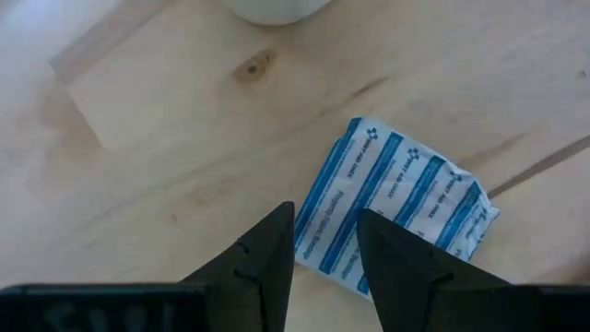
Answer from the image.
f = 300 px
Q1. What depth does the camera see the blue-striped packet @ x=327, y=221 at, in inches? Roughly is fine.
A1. 4 inches

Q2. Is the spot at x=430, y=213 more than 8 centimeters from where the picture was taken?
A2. yep

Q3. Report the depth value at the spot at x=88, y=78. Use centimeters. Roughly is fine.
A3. 12 centimeters

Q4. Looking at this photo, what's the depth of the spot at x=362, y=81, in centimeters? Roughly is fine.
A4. 11 centimeters

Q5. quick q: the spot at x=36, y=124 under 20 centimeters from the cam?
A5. yep

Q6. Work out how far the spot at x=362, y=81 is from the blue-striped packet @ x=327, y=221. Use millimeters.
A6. 53 millimeters

